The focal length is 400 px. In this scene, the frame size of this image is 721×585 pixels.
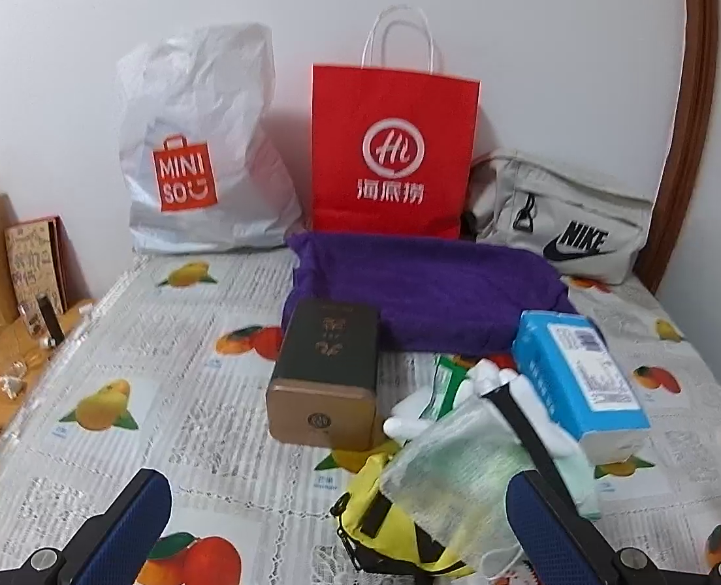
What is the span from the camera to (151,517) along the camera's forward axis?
0.081 meters

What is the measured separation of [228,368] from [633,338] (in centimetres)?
54.0

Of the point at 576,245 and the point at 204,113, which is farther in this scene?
the point at 576,245

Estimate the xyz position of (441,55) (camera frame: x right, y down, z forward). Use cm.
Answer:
(13.7, -40.1, 57.7)

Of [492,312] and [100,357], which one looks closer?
[100,357]

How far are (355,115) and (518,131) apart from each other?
0.314m

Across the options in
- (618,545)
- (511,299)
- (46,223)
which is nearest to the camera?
(618,545)

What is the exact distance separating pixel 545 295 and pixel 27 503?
624mm

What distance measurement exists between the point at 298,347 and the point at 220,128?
0.310 metres

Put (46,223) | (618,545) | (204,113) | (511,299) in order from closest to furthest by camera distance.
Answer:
1. (618,545)
2. (204,113)
3. (511,299)
4. (46,223)

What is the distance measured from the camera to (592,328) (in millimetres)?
383

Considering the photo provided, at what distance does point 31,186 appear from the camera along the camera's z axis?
62.4 cm

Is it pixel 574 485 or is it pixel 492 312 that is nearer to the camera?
pixel 574 485

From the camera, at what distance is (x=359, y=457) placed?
0.297 metres

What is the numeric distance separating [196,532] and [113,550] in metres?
0.203

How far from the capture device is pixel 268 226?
55.3 centimetres

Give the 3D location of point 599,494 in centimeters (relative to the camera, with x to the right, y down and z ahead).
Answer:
(21.2, 16.4, 26.9)

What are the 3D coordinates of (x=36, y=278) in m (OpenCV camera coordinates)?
(-0.699, -0.065, 0.668)

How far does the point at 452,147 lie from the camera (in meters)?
0.537

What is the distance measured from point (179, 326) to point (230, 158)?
0.705 feet

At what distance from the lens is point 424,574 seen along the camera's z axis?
207mm

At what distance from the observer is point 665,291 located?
708 mm

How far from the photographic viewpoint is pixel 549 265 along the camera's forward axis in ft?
1.878
